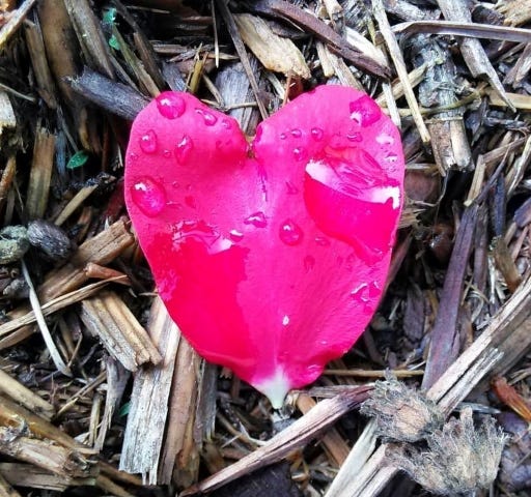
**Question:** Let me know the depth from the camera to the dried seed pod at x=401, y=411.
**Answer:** 17.7 cm

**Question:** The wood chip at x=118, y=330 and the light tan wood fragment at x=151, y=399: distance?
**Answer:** 1.3 cm

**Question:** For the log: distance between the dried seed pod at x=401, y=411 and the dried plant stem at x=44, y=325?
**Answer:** 6.2 cm

